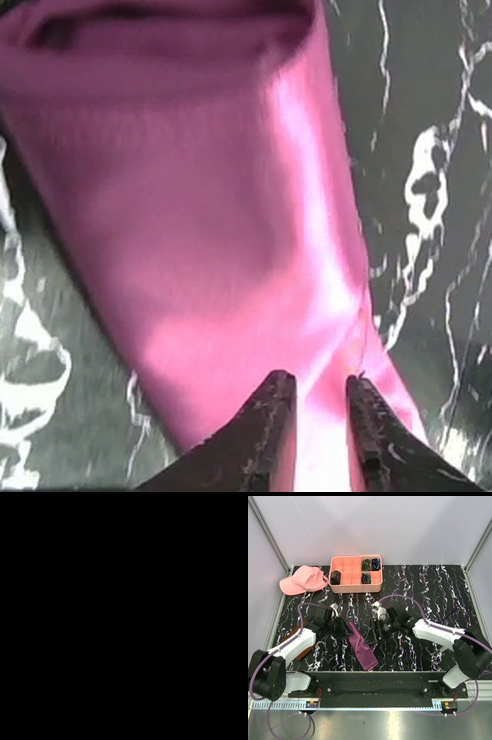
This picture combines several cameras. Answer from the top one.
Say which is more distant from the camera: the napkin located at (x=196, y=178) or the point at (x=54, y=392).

The point at (x=54, y=392)

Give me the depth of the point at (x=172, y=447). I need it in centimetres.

22.4 centimetres

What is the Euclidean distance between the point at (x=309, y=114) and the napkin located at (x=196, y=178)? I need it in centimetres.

2.9 centimetres

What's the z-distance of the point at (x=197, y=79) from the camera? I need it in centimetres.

14.6 centimetres

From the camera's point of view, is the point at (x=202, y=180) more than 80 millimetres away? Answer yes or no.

Yes

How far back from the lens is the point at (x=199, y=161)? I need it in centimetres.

15.0 centimetres

